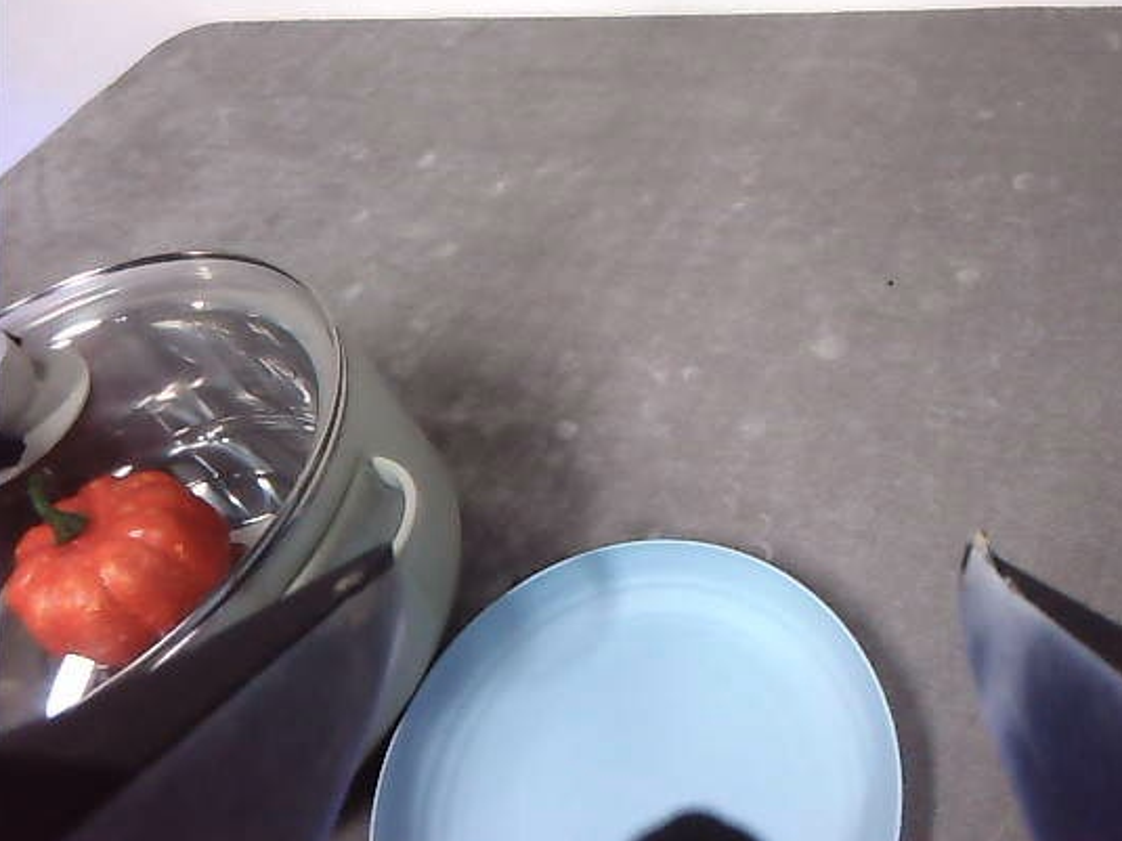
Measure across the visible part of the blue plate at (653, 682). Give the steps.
Physical span ≈ 19.4 cm
Edge pixels: (403, 717), (890, 717)
Apparent span = 890 - 403 = 487 px
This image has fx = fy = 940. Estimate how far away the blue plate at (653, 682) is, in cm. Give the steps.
Distance = focal length × physical span / apparent span = 940 × 19.4 / 487 = 37.4 cm
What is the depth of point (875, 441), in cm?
45.5
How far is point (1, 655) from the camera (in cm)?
40.4
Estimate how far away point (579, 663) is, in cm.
40.8
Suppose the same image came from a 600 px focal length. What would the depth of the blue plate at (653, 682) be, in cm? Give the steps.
Distance = focal length × physical span / apparent span = 600 × 19.4 / 487 = 23.9 cm
